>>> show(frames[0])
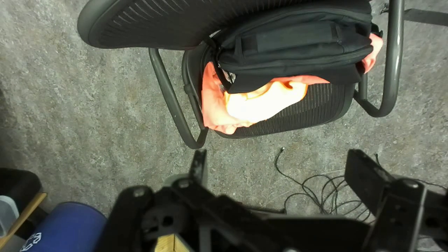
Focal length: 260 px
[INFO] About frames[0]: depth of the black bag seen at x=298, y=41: 392mm.
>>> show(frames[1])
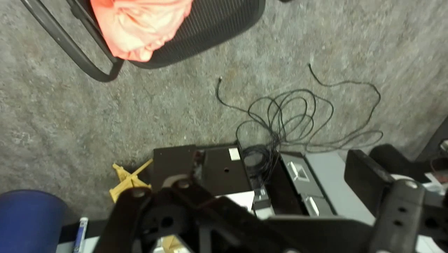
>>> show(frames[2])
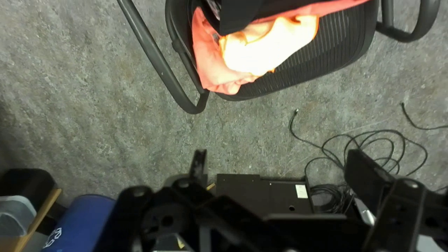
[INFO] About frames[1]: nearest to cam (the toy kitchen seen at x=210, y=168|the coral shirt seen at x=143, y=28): The coral shirt.
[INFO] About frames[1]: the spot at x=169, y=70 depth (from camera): 1418mm.
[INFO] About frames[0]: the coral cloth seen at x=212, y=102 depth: 832mm.
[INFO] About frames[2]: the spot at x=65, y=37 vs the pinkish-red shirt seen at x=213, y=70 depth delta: 569mm.
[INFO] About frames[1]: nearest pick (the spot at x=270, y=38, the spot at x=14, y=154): The spot at x=270, y=38.
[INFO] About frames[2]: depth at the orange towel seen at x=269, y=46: 649mm.
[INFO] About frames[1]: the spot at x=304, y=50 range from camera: 1460mm.
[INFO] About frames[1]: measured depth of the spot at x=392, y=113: 1904mm.
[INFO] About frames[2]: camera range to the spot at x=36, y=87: 1478mm.
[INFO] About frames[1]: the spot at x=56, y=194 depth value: 1959mm.
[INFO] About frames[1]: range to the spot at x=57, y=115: 1512mm.
